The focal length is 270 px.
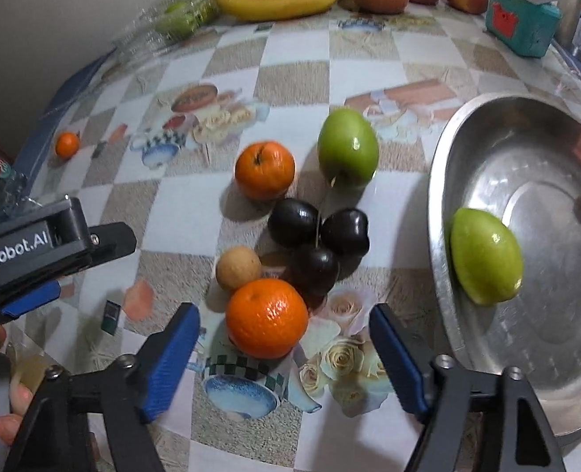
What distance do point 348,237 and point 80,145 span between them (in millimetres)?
359

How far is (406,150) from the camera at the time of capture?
164 mm

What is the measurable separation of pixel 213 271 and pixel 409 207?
0.127m

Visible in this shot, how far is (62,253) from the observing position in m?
0.066

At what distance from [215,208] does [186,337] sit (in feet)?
0.349

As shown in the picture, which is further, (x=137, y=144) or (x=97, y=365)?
(x=137, y=144)

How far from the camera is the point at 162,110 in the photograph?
0.238 m

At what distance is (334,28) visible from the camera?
22.6 centimetres

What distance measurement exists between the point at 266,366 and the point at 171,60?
1.182ft

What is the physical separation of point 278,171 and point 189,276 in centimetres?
8.8

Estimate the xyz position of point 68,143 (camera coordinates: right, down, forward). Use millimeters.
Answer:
(-286, -120, 247)

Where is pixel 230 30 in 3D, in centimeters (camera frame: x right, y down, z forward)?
(-7.6, -27.0, 27.2)

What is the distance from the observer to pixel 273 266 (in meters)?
0.157

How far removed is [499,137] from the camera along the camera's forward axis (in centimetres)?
14.1

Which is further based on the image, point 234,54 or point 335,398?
point 234,54

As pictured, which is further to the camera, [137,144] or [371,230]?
[137,144]

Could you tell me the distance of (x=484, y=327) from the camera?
116 mm

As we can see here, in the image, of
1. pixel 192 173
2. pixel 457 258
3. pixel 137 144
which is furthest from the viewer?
pixel 137 144

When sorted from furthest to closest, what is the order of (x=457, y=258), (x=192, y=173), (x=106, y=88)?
(x=106, y=88), (x=192, y=173), (x=457, y=258)

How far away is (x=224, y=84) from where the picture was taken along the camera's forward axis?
0.226 meters

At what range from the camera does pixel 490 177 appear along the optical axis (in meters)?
0.143

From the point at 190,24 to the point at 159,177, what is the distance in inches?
10.35

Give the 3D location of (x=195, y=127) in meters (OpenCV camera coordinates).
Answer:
(-0.083, -0.095, 0.213)
